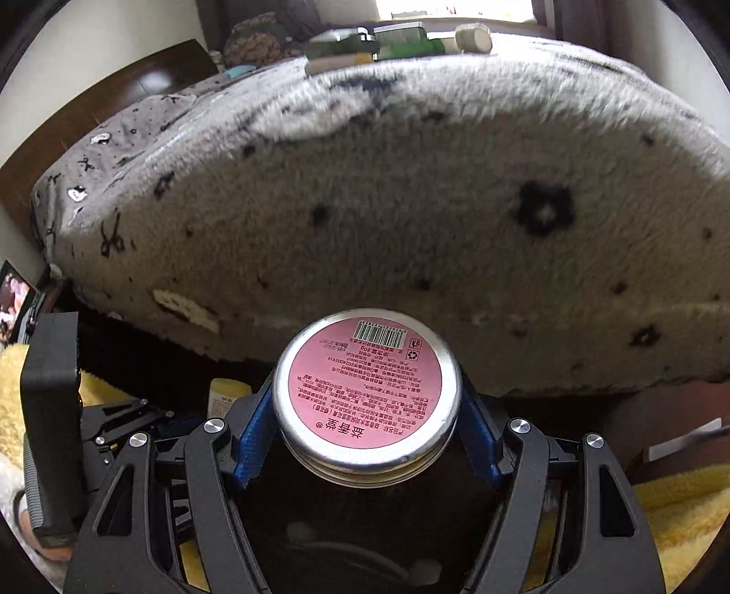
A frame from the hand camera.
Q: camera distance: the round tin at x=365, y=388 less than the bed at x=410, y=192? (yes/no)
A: Yes
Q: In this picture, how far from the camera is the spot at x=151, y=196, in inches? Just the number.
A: 6.6
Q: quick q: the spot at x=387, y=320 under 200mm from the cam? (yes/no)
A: Yes
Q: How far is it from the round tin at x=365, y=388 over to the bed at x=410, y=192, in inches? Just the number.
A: 3.1
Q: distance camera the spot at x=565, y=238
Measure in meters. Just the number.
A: 0.094
